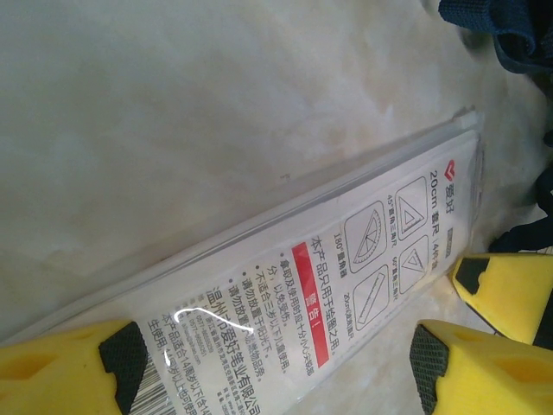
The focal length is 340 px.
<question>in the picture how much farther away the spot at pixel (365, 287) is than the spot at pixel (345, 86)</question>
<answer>30 mm.</answer>
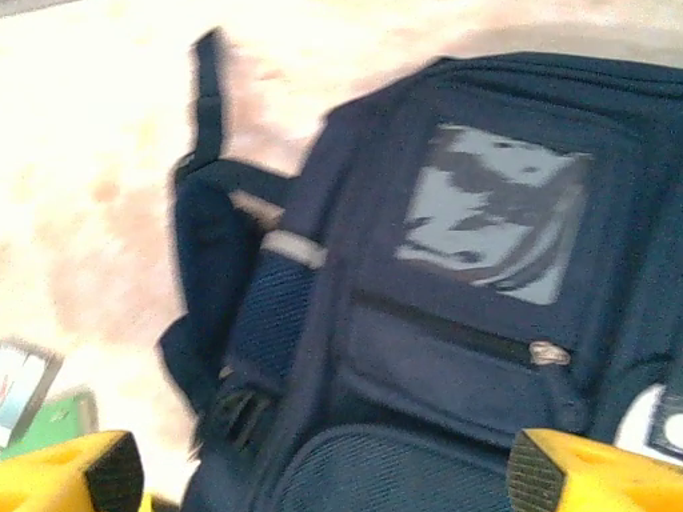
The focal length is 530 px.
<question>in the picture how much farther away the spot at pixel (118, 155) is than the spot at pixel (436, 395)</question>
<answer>211 mm.</answer>
